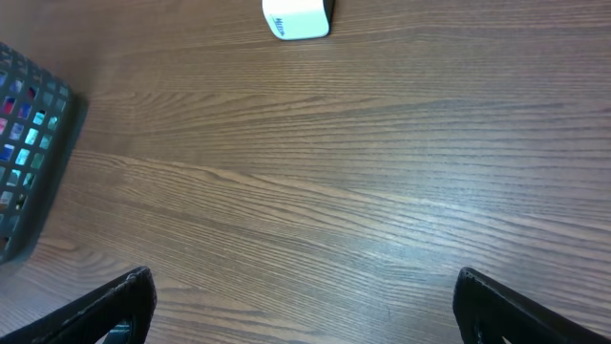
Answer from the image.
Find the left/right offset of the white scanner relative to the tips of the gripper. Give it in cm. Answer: Left by 0.9 centimetres.
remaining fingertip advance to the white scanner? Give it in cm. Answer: Around 39.6 centimetres.
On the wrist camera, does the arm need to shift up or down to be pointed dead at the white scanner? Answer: Up.
